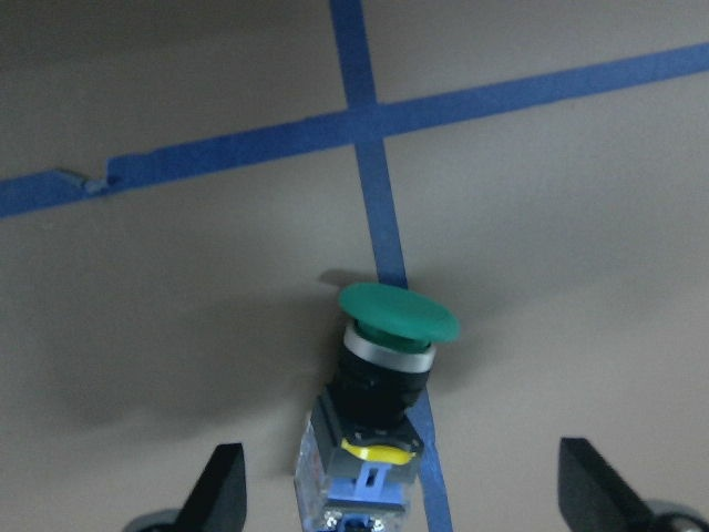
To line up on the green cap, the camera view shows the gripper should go up.
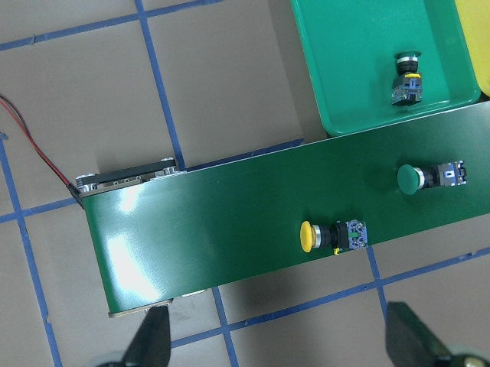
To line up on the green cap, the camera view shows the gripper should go up.
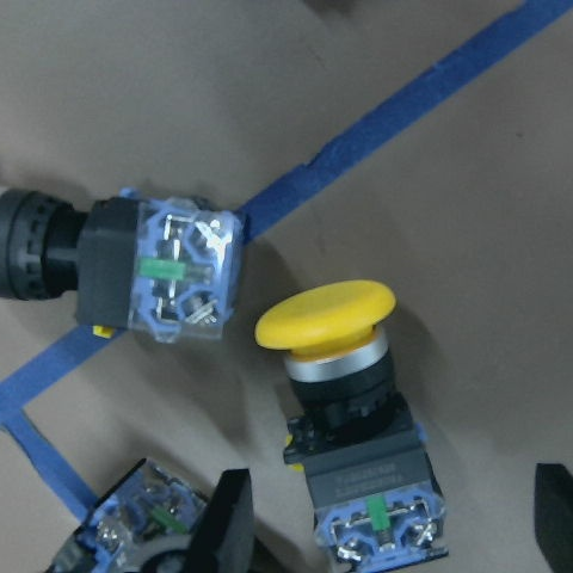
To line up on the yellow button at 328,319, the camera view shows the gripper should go up.
